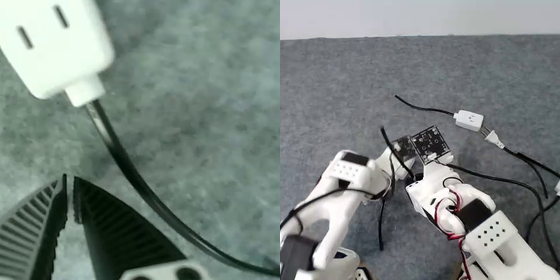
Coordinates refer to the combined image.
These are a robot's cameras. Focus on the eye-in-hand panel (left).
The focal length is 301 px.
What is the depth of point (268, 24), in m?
0.103
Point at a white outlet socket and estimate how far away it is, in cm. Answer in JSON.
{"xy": [45, 37], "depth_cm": 8.7}
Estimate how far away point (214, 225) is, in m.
0.131
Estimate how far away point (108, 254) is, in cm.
8.0
